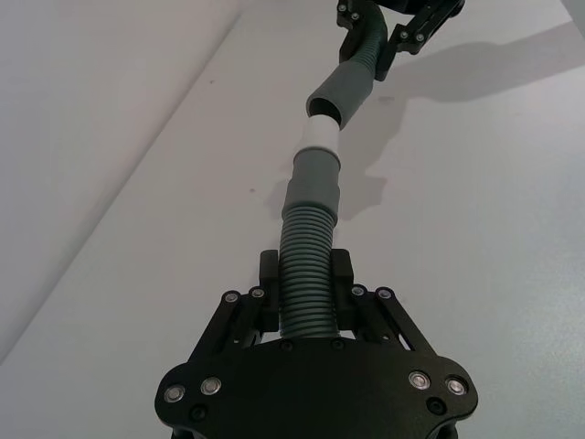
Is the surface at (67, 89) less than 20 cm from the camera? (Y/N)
N

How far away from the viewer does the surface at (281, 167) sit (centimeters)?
34.7 cm

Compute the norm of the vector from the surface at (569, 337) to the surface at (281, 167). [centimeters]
25.0 cm

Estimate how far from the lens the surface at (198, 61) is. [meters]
0.513 m

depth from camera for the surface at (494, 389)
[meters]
0.178 m

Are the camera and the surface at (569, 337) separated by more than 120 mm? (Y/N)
Y

